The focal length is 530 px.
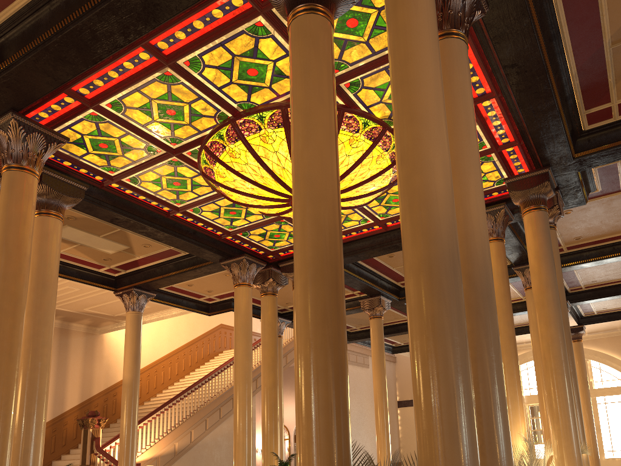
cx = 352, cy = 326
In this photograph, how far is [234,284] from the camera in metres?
10.4

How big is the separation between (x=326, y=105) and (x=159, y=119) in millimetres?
3556

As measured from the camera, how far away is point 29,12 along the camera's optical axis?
15.8ft

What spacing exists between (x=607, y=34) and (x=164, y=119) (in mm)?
5102

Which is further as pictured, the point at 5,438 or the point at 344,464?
the point at 5,438

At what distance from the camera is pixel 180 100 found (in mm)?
6153

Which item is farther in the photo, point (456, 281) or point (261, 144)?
point (261, 144)

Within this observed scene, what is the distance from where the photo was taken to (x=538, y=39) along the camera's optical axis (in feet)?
17.0

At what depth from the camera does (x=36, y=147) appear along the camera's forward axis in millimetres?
5984

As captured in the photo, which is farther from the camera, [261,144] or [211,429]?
[211,429]

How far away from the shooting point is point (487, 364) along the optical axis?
370 centimetres

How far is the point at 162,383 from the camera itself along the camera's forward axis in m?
18.7

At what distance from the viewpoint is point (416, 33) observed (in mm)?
3466

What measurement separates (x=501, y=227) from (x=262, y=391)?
549 cm

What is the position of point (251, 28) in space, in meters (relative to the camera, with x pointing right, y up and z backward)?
(-1.03, 2.93, -5.17)

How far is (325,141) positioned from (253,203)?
4.32 meters

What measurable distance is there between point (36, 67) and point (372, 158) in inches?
152

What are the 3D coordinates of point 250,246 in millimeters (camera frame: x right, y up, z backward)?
(-2058, 1614, -10596)

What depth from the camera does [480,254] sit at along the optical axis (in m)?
3.90

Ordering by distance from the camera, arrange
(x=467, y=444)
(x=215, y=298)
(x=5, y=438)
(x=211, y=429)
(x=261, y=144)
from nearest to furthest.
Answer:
(x=467, y=444) → (x=5, y=438) → (x=261, y=144) → (x=215, y=298) → (x=211, y=429)

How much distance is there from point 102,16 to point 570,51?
473 centimetres

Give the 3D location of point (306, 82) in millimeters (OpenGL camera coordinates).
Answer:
(-358, 1789, -3856)

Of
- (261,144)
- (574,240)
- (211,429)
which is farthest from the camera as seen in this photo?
(211,429)
